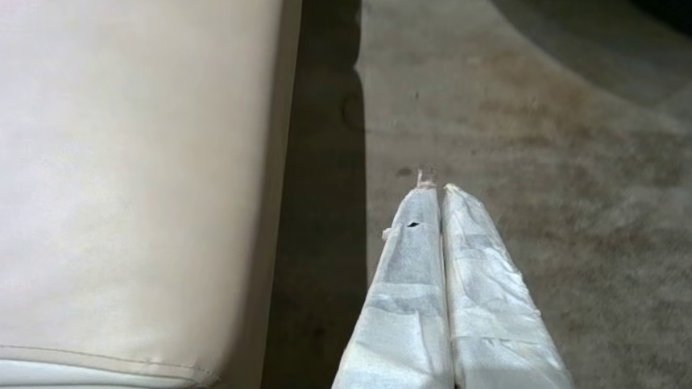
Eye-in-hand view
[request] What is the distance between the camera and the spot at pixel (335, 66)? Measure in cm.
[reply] 106.7
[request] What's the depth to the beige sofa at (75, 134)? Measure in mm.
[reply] 366
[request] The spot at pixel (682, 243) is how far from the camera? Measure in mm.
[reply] 861
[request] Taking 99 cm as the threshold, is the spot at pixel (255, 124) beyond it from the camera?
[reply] nope
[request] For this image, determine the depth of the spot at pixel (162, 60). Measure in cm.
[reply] 41.4
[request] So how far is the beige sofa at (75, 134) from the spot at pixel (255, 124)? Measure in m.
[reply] 0.119
